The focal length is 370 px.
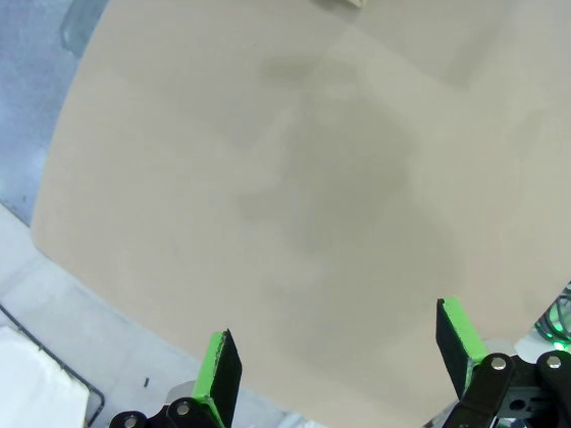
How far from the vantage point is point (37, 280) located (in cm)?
165.6

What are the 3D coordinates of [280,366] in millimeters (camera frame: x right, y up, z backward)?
(-5, -186, -428)

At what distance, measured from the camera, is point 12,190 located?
1507 millimetres

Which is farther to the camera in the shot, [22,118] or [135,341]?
[135,341]

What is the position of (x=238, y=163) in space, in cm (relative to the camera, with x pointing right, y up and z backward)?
(-4.5, 4.9, -35.3)

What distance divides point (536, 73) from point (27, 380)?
2387mm

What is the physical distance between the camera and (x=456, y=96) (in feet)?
1.003

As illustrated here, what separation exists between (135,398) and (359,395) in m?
1.877

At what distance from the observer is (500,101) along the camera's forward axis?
0.983 feet

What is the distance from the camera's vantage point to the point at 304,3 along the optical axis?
0.297 m

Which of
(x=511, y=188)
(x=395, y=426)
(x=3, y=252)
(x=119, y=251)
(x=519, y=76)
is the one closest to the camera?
(x=519, y=76)

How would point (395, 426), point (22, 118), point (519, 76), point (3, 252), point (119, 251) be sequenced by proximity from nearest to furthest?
point (519, 76) → point (119, 251) → point (395, 426) → point (22, 118) → point (3, 252)

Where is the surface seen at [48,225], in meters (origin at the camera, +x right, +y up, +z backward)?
(-0.304, -0.012, -0.409)

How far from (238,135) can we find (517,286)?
34.4 centimetres

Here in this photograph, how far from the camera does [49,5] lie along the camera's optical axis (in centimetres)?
118.4

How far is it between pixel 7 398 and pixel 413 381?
206.7 centimetres

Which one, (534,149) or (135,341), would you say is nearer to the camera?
(534,149)

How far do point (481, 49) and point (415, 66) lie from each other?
0.070 metres

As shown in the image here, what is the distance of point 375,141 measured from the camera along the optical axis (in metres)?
0.330

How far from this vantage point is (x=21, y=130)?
139.7cm

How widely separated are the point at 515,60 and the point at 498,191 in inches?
5.15

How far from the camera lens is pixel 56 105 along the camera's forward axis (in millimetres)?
1331

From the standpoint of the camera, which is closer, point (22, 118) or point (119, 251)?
point (119, 251)
